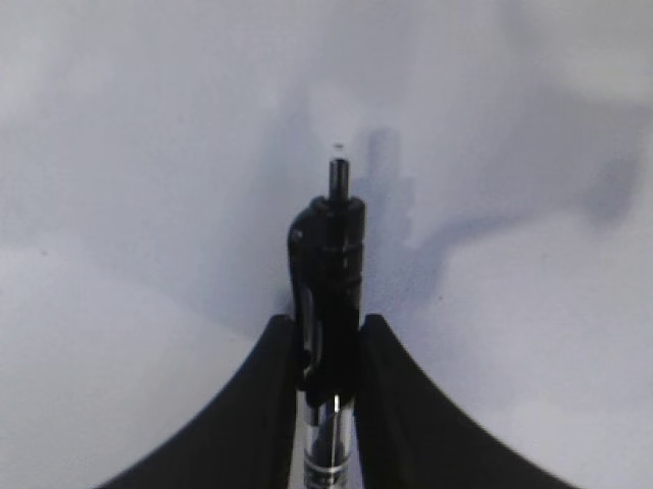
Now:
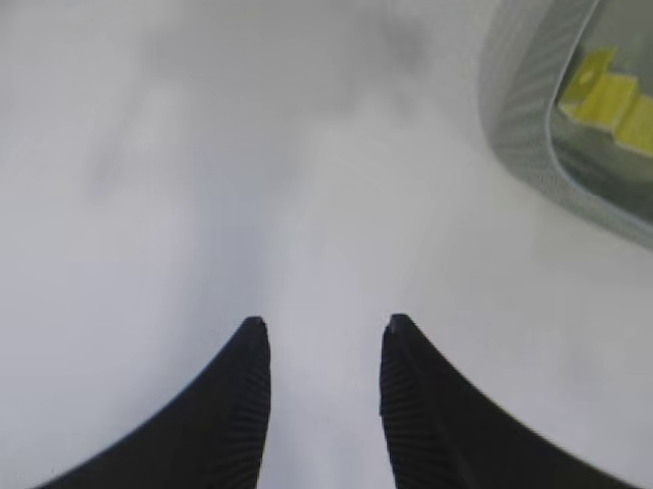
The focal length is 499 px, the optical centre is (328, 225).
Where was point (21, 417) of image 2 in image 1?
out of view
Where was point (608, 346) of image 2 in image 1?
out of view
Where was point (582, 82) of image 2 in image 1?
out of view
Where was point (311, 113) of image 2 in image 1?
out of view
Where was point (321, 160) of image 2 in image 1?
out of view
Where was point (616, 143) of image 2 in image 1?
out of view
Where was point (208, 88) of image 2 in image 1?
out of view
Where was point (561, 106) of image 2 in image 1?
out of view
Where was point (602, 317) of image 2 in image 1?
out of view
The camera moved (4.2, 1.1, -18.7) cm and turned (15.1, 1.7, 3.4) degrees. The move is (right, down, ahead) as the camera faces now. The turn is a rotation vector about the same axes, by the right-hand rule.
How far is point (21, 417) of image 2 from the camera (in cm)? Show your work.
In image 1: out of view, so can't triangulate
Depth ≈ 30.1 cm
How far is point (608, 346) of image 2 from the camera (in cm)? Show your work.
In image 1: out of view, so can't triangulate
Depth ≈ 32.7 cm
